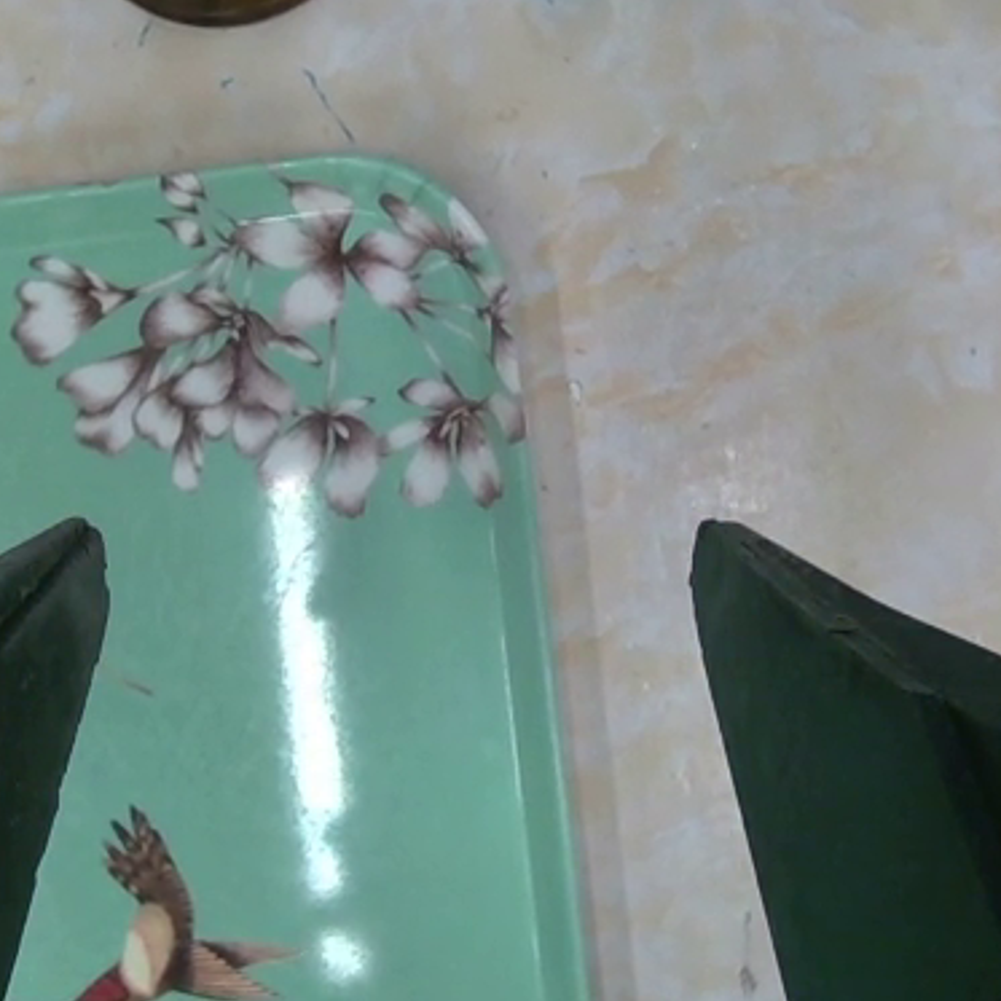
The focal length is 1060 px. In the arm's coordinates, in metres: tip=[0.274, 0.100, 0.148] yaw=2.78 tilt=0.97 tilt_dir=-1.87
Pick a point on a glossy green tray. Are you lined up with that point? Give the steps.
Glossy green tray: pixel (242, 366)
Spot straight below the gripper: (452, 529)
Error right in the image ≈ -0.057 m
Error up in the image ≈ 0.044 m
Image right, in the arm's axes = (cos(yaw), sin(yaw)) = (cos(2.78), sin(2.78)) = (-0.935, 0.354)
Image up, in the arm's axes = (-sin(yaw), cos(yaw)) = (-0.354, -0.935)
Move = error right × image right + error up × image up = -0.057 × (-0.935, 0.354) + 0.044 × (-0.354, -0.935) = (0.038, -0.061) m
Target = tip + move = (0.274, 0.100) + (0.038, -0.061) = (0.312, 0.039) m
Distance to move = √(0.038² + (-0.061)²) = 0.072 m
Lined up (within 0.02 m)? 0.072 ≥ 0.02, so no
